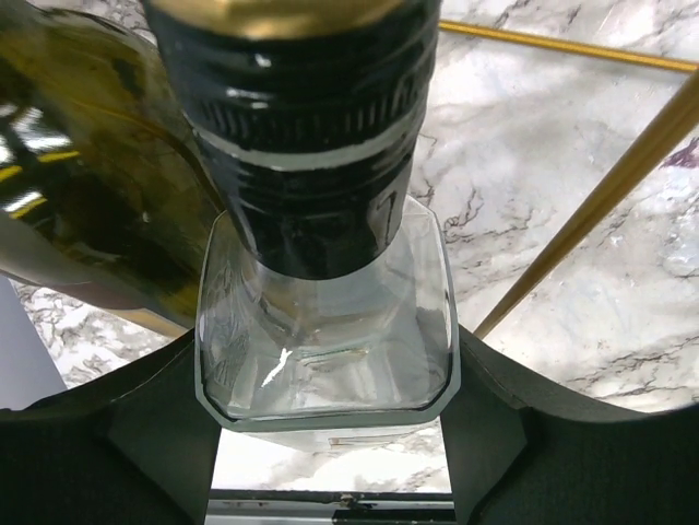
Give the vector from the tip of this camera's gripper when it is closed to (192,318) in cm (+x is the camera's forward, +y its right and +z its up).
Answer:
(0.7, -5.2, 0.0)

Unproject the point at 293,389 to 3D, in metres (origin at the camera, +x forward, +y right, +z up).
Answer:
(0.100, -0.014, -0.028)

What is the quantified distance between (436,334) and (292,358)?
3.5 cm

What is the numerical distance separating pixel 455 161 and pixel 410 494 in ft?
0.835

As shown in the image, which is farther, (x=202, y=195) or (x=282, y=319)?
(x=202, y=195)

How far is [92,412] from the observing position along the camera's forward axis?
0.066m

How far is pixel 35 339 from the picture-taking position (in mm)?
422

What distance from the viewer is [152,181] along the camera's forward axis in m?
0.112

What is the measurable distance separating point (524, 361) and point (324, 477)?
195mm

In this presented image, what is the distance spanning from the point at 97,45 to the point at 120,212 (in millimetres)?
40

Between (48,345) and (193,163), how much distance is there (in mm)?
392

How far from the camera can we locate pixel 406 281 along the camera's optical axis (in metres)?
0.107

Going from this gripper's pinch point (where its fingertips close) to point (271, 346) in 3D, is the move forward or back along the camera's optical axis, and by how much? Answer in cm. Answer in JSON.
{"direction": "back", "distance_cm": 4.7}

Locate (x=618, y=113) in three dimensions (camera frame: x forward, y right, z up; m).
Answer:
(0.206, 0.129, 0.075)

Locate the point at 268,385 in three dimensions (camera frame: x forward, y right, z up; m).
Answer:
(0.100, -0.020, -0.028)

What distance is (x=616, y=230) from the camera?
22.4 cm

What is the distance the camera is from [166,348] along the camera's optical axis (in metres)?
0.108

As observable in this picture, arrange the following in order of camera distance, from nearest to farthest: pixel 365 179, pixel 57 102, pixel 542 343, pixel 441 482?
pixel 365 179, pixel 57 102, pixel 542 343, pixel 441 482

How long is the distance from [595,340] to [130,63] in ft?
0.850

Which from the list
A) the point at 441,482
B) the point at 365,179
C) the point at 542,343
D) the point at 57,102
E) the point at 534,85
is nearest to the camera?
the point at 365,179

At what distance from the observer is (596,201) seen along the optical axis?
8.1 cm

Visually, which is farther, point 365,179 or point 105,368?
point 105,368

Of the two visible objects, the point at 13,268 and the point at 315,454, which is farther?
the point at 315,454

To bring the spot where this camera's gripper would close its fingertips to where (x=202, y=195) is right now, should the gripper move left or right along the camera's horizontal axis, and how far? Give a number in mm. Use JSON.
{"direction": "left", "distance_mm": 38}

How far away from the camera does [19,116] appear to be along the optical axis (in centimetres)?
9.0

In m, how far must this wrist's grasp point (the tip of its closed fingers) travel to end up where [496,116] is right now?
0.147

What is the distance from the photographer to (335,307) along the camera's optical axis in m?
0.100
